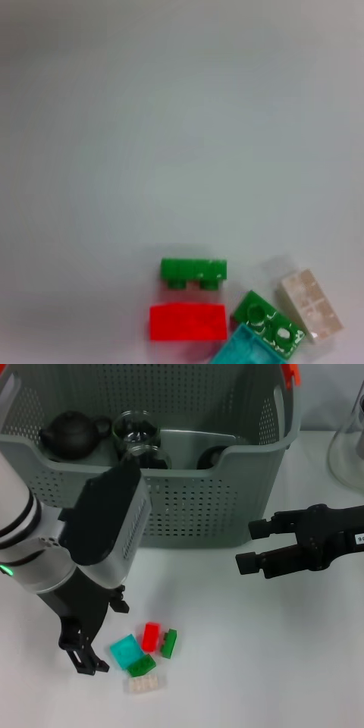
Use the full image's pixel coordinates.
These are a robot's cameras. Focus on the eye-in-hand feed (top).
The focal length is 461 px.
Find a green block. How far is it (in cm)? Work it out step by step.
Location: (193, 274)
Opposite edges: (159, 273), (226, 275)
Size in pixels = sqrt((226 - 159)^2 + (275 - 273)^2) = 67 px
True size ≈ 3.1 cm
Depth = focal length * true size / size in pixels = 461 * 3.1 / 67 = 21.3 cm
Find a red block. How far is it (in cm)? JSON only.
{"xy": [187, 322], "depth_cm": 21.0}
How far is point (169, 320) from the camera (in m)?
0.210
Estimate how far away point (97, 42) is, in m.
0.277
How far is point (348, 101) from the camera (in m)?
0.261
